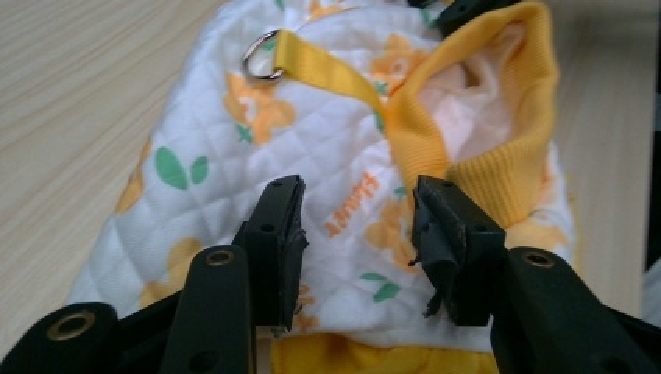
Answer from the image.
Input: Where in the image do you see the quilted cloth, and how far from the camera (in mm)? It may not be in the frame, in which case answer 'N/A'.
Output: (256, 141), 103 mm
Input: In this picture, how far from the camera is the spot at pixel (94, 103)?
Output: 155 mm
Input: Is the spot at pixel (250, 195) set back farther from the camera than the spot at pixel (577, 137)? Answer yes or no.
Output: No
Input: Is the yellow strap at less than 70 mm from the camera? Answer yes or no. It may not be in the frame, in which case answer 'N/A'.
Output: No
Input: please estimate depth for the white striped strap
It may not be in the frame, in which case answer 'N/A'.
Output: N/A
